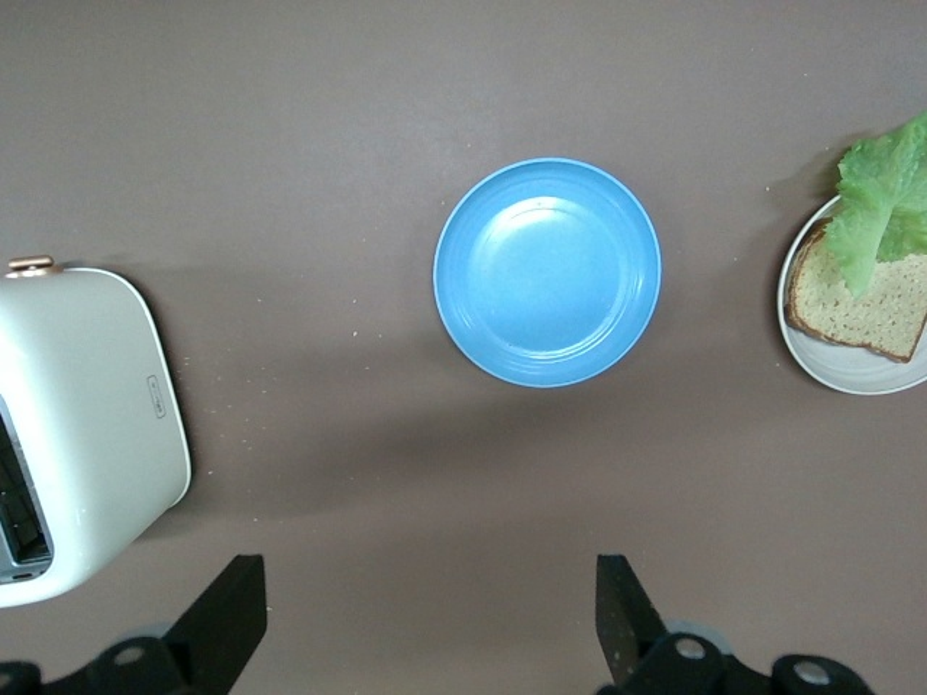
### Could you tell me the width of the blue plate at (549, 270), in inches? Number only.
7.8

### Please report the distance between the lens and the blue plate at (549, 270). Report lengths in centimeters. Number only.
50.2

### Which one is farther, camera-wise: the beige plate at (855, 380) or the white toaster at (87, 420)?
beige plate

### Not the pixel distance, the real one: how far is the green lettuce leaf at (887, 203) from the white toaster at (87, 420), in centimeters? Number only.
64.5

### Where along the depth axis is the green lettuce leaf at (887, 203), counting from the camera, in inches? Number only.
18.3

